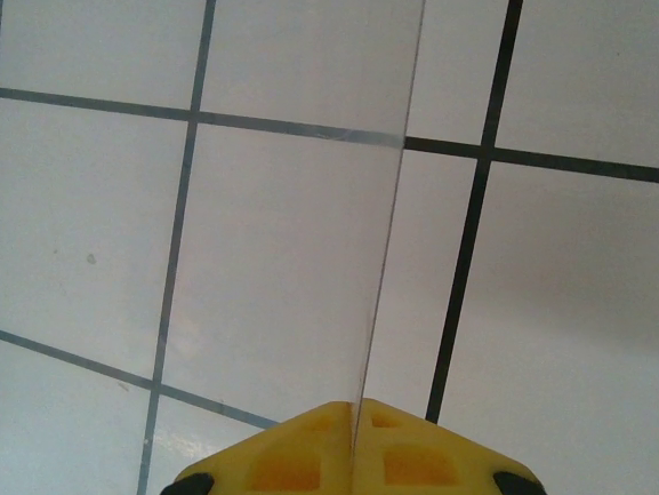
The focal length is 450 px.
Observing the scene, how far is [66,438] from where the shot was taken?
7.59 inches

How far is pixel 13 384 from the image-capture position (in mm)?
194

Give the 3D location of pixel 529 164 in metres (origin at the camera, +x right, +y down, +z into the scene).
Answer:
(0.057, -0.024, 0.127)

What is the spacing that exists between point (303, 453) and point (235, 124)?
0.391ft

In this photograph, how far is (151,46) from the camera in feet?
0.55

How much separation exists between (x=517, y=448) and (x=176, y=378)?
0.385 feet

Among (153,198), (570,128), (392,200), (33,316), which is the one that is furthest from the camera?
(33,316)

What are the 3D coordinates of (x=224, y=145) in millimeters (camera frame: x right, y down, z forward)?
(-36, -35, 158)

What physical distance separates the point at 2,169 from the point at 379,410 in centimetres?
19.0

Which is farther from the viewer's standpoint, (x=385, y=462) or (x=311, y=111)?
(x=311, y=111)

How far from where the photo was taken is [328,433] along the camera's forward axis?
7.4cm

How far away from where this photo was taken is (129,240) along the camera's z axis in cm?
16.9

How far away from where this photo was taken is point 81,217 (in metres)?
0.18

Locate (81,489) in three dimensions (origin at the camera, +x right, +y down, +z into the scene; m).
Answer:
(-0.108, 0.106, 0.195)

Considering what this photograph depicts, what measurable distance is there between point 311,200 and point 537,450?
0.340 feet

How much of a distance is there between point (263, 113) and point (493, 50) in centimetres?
7.6

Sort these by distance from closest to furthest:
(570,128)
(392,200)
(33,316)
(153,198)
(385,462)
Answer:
(385,462), (570,128), (392,200), (153,198), (33,316)

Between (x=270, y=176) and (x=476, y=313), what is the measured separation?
8.1 centimetres

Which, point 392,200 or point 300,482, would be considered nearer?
point 300,482

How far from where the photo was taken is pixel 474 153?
5.17 inches

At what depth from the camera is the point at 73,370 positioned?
180 mm

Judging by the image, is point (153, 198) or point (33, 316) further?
point (33, 316)

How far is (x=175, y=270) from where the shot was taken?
162 millimetres
